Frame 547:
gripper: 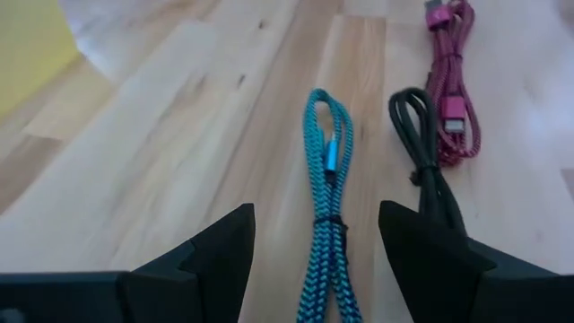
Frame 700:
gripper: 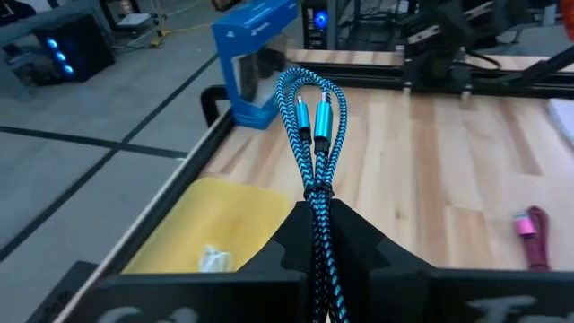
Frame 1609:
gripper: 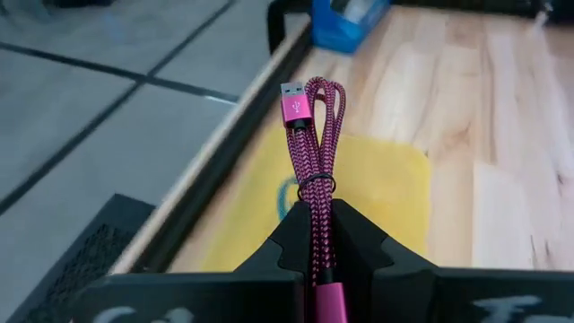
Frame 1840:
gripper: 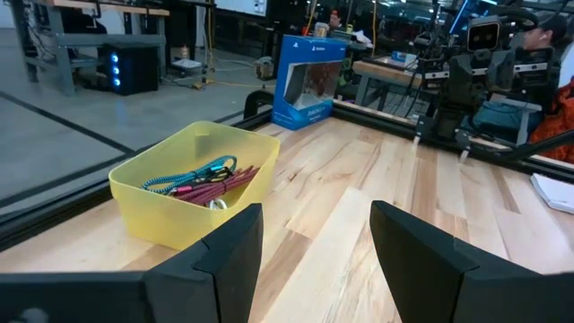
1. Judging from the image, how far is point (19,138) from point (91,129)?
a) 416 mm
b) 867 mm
a
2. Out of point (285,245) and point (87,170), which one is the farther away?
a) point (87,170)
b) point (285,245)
a
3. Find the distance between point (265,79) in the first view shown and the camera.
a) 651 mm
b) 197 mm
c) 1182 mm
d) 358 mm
b
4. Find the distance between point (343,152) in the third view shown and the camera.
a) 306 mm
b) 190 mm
a
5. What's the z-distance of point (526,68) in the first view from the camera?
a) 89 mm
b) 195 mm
b
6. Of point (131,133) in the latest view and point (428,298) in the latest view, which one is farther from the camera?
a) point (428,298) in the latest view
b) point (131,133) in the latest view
b
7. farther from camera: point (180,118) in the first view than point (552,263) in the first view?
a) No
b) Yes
b
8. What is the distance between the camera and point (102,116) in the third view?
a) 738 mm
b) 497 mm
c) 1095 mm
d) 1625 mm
d
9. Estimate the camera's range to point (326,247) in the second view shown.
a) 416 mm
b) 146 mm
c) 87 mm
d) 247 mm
c
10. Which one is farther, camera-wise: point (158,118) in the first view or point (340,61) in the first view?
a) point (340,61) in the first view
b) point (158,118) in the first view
a
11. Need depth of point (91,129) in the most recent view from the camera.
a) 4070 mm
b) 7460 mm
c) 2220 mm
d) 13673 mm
c
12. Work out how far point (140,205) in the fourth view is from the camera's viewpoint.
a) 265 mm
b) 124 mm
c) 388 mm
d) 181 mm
a
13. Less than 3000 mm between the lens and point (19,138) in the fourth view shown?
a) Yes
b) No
a
